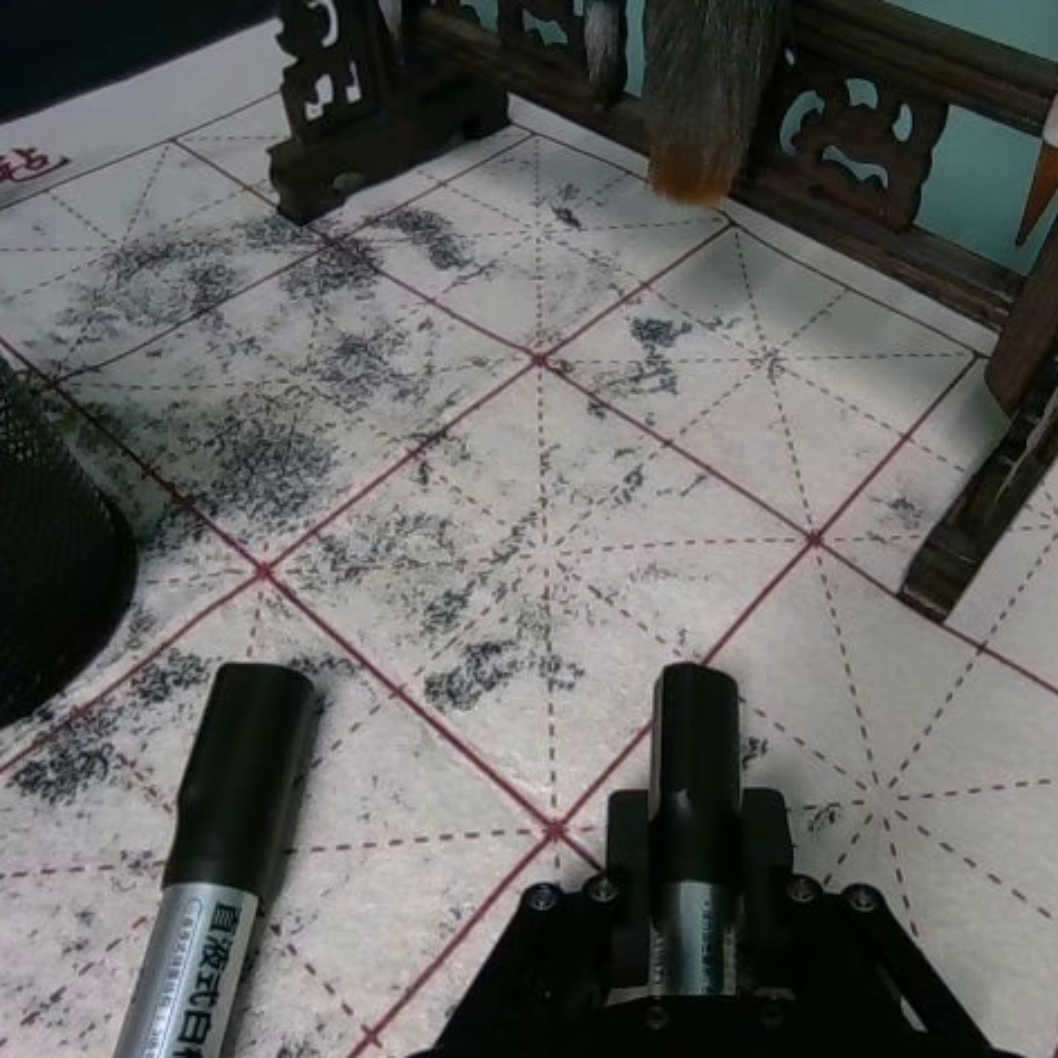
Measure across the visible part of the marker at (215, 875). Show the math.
Real size ≈ 1.9 cm
Endpoints: (168, 863), (272, 890)
Size in the image = sqrt((272 - 168)^2 + (890 - 863)^2) = 107 px
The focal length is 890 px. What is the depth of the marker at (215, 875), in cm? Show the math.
Distance = focal length * real size / size in the image = 890 * 1.9 / 107 = 15.8 cm
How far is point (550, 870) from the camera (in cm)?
17.9
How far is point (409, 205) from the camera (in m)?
0.316
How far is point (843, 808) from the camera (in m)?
0.189
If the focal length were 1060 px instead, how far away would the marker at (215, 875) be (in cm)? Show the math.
Distance = focal length * real size / size in the image = 1060 * 1.9 / 107 = 18.8 cm
